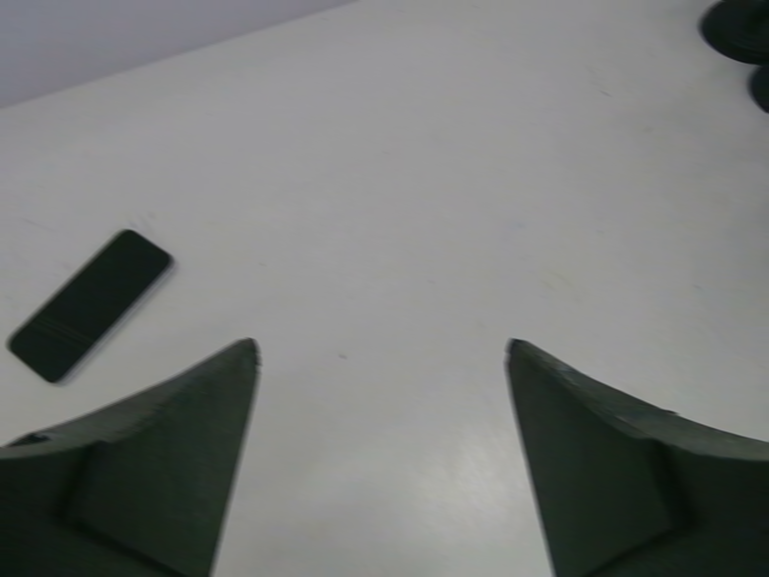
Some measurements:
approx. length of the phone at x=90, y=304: 0.144 m
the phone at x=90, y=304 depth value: 0.418 m
